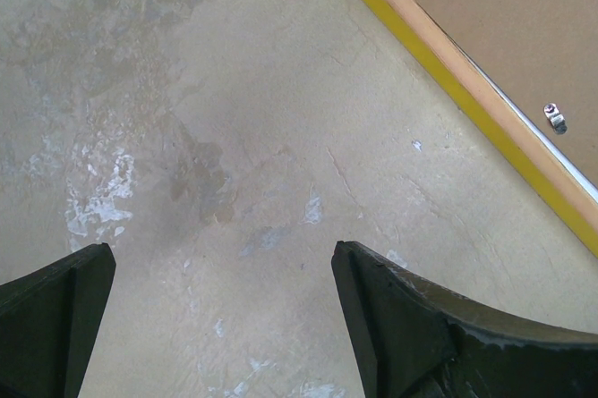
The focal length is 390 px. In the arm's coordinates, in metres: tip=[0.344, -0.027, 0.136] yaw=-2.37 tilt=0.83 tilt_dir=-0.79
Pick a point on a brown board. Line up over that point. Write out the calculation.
Brown board: at (530, 18)
Going straight down, the gripper lands at: (233, 223)
Offset right in the picture ≈ 0.205 m
Offset up in the picture ≈ 0.143 m
Picture right, in the arm's axes = (cos(yaw), sin(yaw)) = (cos(-2.37), sin(-2.37)) = (-0.717, -0.697)
Picture up, in the arm's axes = (-sin(yaw), cos(yaw)) = (0.697, -0.717)
Move = offset right × picture right + offset up × picture up = 0.205 × (-0.717, -0.697) + 0.143 × (0.697, -0.717) = (-0.047, -0.245) m
Target = tip + move = (0.344, -0.027) + (-0.047, -0.245) = (0.297, -0.272) m
Distance to move = √((-0.047)² + (-0.245)²) = 0.249 m
Lined up before the move (within 0.02 m)? 0.249 ≥ 0.02, so no
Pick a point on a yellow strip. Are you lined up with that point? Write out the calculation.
Yellow strip: at (575, 219)
Going straight down, the gripper lands at: (233, 223)
Offset right in the picture ≈ 0.245 m
Offset up in the picture ≈ 0.003 m
Picture right, in the arm's axes = (cos(yaw), sin(yaw)) = (cos(-2.37), sin(-2.37)) = (-0.717, -0.697)
Picture up, in the arm's axes = (-sin(yaw), cos(yaw)) = (0.697, -0.717)
Move = offset right × picture right + offset up × picture up = 0.245 × (-0.717, -0.697) + 0.003 × (0.697, -0.717) = (-0.174, -0.173) m
Target = tip + move = (0.344, -0.027) + (-0.174, -0.173) = (0.170, -0.200) m
Distance to move = √((-0.174)² + (-0.173)²) = 0.245 m
Lined up (within 0.02 m)? 0.245 ≥ 0.02, so no
